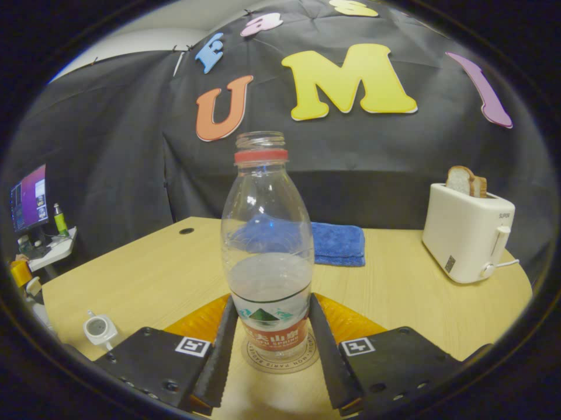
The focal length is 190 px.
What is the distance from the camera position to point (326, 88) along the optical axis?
0.398 metres

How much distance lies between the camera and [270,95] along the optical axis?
494mm

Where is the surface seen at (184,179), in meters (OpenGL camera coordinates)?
(-0.415, 0.160, -0.765)

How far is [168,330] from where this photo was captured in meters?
0.067

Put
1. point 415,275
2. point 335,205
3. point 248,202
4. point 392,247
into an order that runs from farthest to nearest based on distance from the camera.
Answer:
point 335,205 → point 392,247 → point 415,275 → point 248,202

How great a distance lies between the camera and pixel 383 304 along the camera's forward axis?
0.194m

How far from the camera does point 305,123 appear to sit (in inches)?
18.00

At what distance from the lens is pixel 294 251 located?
0.091 meters

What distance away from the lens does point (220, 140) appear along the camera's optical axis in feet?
2.042

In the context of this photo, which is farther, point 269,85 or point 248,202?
point 269,85

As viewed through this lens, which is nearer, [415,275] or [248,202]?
[248,202]

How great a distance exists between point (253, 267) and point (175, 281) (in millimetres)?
280

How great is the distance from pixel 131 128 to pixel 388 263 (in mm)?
1103

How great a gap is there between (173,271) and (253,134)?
0.344 metres

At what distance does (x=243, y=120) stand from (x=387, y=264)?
598 mm

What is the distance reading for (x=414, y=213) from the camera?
0.384 metres

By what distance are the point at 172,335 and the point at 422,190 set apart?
489mm

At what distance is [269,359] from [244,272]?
0.124 metres

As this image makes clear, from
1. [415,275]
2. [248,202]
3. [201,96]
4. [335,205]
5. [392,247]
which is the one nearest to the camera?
[248,202]

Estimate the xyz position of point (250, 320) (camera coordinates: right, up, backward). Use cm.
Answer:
(-1.8, -7.7, -9.9)

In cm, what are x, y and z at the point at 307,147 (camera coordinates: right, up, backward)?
(6.9, 18.2, -46.8)

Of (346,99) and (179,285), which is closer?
(179,285)

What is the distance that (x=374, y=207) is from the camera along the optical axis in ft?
1.398
